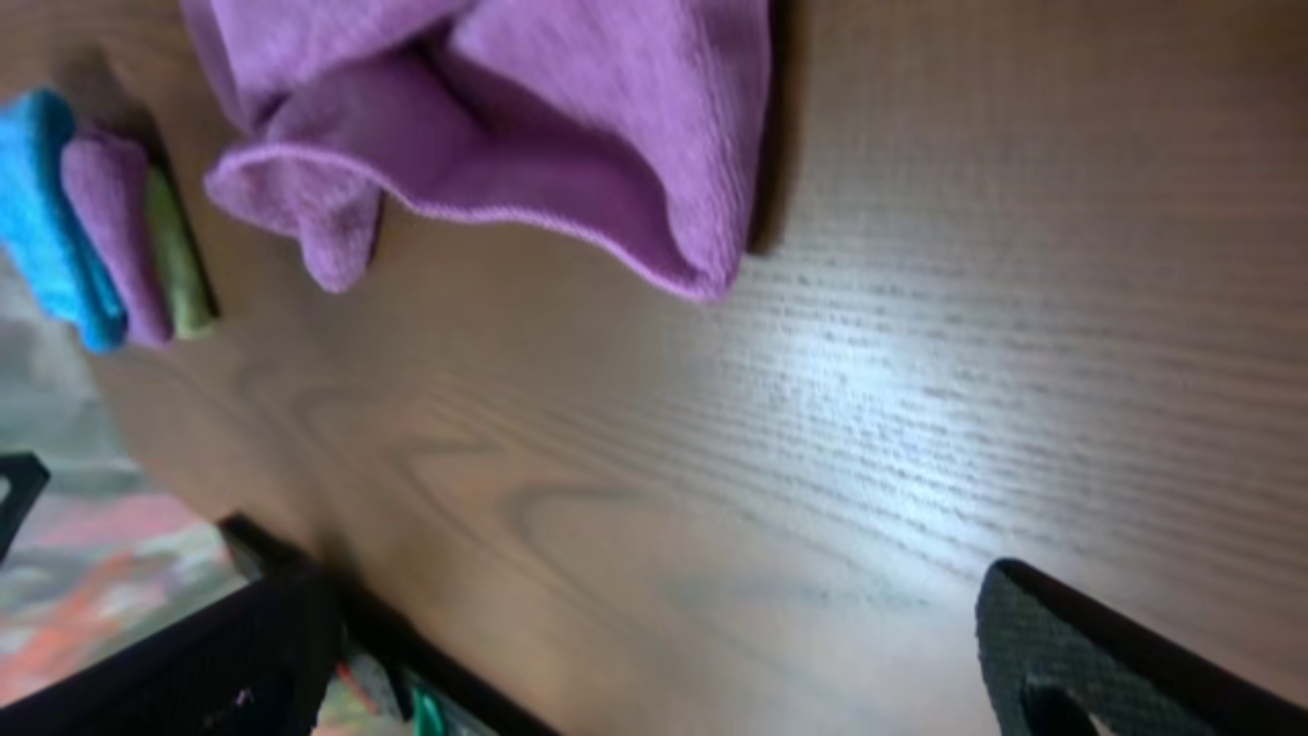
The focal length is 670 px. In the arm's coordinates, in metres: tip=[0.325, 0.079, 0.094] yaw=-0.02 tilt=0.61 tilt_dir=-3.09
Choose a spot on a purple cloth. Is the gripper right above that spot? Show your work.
Purple cloth: pixel (552, 113)
Where the gripper would land: (888, 345)
Offset right in the picture ≈ -0.111 m
Offset up in the picture ≈ 0.050 m
Picture right, in the arm's axes = (cos(yaw), sin(yaw)) = (cos(-0.02), sin(-0.02)) = (1.000, -0.020)
Picture up, in the arm's axes = (-sin(yaw), cos(yaw)) = (0.020, 1.000)
Move = offset right × picture right + offset up × picture up = -0.111 × (1.000, -0.020) + 0.050 × (0.020, 1.000) = (-0.110, 0.052) m
New position = tip + move = (0.325, 0.079) + (-0.110, 0.052) = (0.215, 0.131) m
Length of the move = √((-0.110)² + 0.052²) = 0.122 m
Lined up (within 0.02 m)? 0.122 ≥ 0.02, so no
